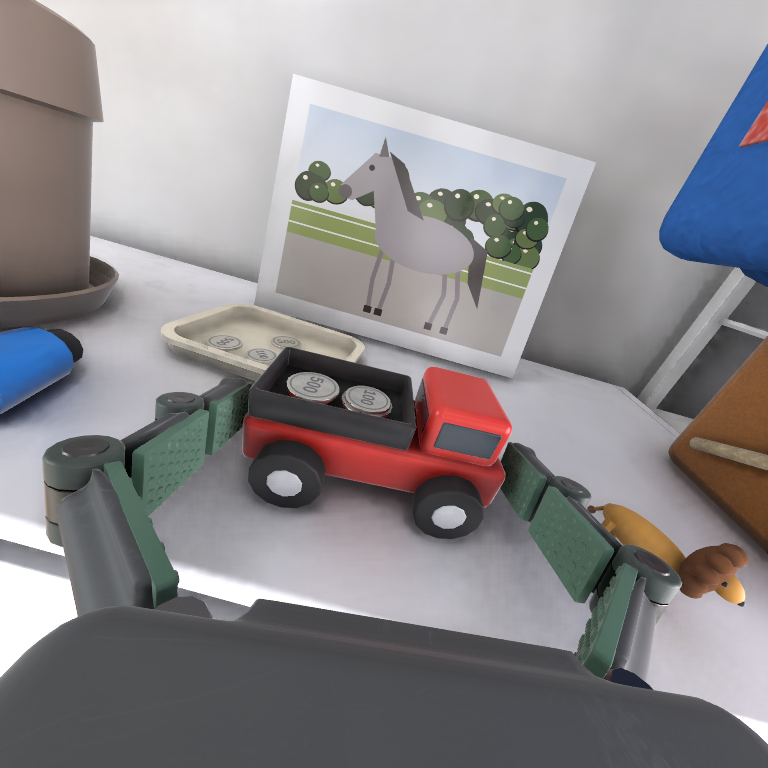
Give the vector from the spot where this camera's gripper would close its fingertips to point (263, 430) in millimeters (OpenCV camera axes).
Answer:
(-50, -6, -31)

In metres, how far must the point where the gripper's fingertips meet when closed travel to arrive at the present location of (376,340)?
0.203

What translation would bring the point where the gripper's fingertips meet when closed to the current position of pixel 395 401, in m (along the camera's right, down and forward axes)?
(0.009, -0.017, 0.003)

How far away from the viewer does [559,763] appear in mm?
33

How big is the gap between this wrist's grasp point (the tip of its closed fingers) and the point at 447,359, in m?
0.204

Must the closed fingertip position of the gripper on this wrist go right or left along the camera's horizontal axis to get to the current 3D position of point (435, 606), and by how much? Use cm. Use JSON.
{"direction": "right", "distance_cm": 2.3}

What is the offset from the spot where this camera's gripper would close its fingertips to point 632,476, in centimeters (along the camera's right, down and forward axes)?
(19.4, 4.5, 7.4)

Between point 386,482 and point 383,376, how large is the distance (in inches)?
2.29

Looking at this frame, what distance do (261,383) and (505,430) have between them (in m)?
0.108

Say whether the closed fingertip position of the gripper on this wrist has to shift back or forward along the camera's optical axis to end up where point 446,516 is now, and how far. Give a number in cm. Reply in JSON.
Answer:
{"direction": "back", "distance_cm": 2.7}

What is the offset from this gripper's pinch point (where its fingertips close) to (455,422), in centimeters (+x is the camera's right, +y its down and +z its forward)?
(3.3, -1.0, -3.4)

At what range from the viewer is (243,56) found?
34.3 centimetres

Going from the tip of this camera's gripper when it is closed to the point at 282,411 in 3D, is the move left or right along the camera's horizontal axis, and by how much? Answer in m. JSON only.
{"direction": "left", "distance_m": 0.041}

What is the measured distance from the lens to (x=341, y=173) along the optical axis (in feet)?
1.029

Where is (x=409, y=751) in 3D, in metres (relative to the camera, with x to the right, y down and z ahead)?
(0.002, 0.036, 0.031)

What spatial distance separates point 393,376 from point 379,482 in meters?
0.058

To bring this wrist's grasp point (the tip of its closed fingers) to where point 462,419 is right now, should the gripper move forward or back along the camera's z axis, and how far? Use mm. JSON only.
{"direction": "back", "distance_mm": 34}

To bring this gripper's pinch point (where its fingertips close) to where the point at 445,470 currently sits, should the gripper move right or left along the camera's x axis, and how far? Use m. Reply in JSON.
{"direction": "right", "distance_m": 0.031}

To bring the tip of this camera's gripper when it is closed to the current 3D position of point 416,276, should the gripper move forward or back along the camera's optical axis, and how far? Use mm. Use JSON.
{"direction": "forward", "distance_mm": 164}

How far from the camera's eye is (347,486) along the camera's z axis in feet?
0.537
